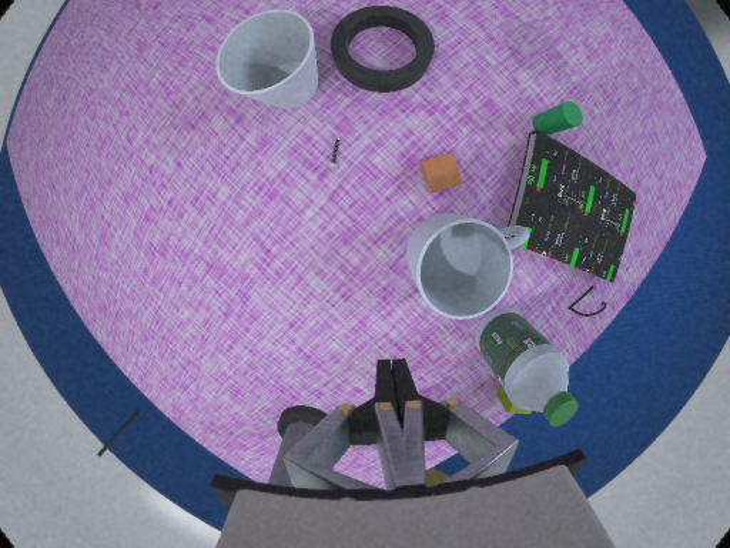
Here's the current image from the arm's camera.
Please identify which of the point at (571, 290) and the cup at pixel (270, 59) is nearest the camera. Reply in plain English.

In the comparison between the point at (571, 290) and the cup at pixel (270, 59), the closer to the camera is the cup at pixel (270, 59).

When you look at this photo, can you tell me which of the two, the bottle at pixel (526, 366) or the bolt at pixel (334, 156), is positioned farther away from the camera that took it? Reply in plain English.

Measured from the camera, the farther of the bottle at pixel (526, 366) and the bolt at pixel (334, 156) is the bolt.

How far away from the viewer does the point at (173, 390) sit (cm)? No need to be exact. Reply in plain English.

From the viewpoint of this photo, the point at (173, 390) is 38 cm away.

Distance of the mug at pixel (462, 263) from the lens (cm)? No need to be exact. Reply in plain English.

Seen from the camera, the mug at pixel (462, 263) lies at a depth of 30 cm.

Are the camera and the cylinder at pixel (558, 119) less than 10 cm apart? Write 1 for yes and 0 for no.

0

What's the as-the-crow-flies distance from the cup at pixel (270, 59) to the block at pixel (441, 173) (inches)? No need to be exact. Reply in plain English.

A string stretched from the cup at pixel (270, 59) to the block at pixel (441, 173) would measure 9 in.

